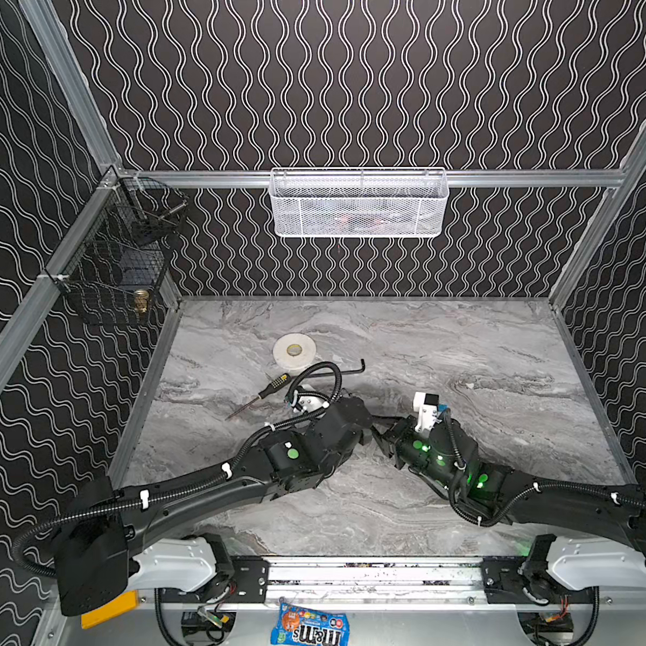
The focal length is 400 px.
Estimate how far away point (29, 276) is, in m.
0.693
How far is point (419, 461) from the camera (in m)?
0.675
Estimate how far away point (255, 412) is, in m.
0.986
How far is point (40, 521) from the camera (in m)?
0.715
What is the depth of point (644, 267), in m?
0.894
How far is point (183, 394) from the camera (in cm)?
101.7
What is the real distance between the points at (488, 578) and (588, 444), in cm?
40.6
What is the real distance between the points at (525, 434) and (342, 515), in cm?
47.1
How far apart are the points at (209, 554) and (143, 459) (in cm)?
36.3
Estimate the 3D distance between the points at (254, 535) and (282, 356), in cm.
44.4
